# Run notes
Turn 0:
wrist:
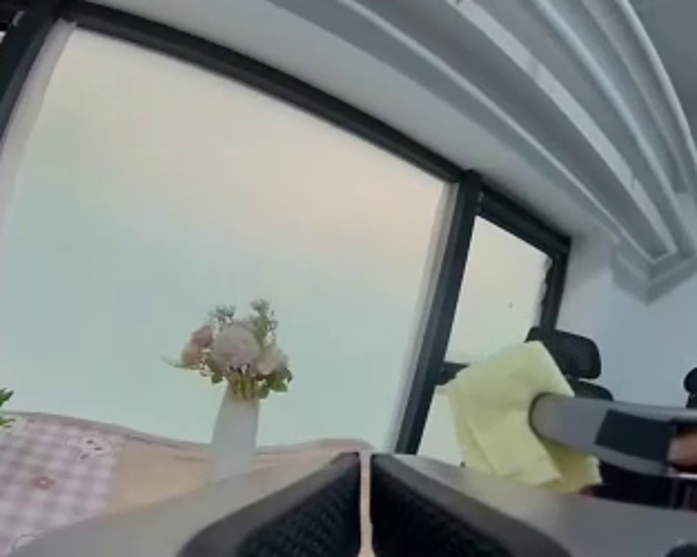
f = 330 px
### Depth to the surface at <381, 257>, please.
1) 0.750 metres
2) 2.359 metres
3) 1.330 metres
3) 1.330 metres

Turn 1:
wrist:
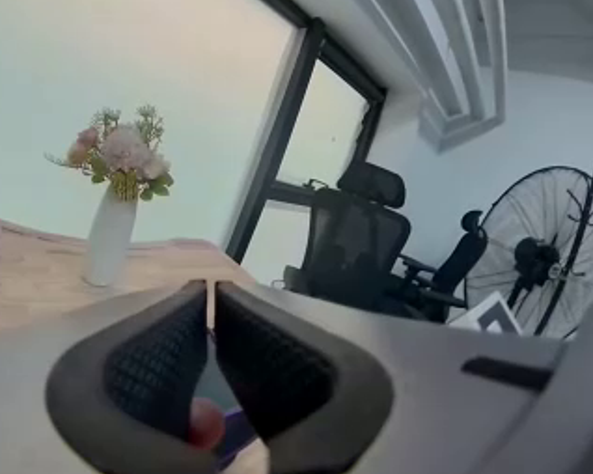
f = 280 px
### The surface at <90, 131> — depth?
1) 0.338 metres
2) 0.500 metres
1) 0.338 metres

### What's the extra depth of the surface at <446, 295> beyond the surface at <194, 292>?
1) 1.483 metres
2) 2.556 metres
1) 1.483 metres

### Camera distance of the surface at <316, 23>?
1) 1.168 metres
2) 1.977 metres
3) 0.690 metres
1) 1.168 metres

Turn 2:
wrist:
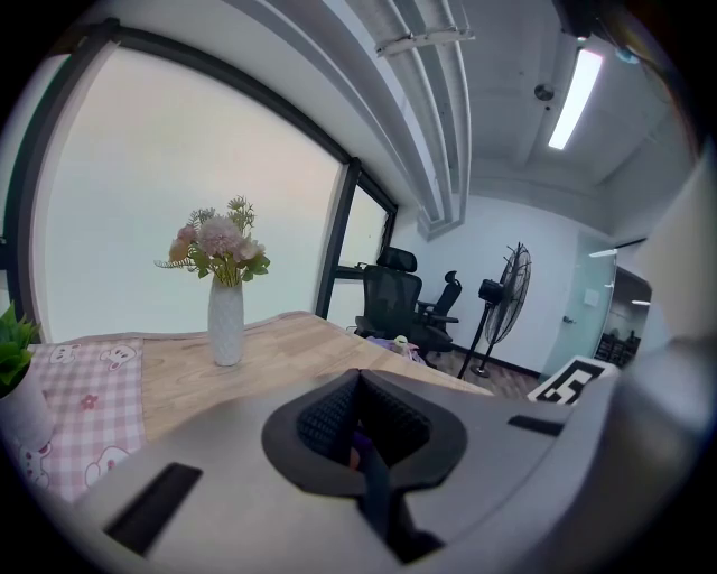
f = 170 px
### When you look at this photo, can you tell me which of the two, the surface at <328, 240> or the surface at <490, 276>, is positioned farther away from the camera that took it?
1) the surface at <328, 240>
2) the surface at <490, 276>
2) the surface at <490, 276>

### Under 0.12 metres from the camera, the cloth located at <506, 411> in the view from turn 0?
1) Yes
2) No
2) No

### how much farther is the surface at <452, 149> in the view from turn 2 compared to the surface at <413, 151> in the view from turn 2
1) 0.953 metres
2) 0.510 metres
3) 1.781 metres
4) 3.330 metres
1) 0.953 metres

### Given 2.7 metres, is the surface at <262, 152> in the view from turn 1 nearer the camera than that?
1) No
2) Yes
2) Yes

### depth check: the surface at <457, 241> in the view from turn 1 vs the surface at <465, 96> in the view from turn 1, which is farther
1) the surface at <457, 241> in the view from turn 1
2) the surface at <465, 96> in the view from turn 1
1) the surface at <457, 241> in the view from turn 1

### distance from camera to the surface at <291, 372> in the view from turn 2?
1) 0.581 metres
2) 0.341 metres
2) 0.341 metres

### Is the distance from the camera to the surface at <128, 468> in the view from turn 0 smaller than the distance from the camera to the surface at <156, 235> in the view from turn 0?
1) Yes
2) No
1) Yes

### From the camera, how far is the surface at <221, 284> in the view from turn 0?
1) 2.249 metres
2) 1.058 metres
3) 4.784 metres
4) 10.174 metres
2) 1.058 metres

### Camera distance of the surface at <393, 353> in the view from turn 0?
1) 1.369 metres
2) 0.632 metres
1) 1.369 metres

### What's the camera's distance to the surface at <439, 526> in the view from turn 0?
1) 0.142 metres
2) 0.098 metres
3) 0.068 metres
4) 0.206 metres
3) 0.068 metres

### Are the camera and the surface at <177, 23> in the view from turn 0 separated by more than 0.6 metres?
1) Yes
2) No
1) Yes

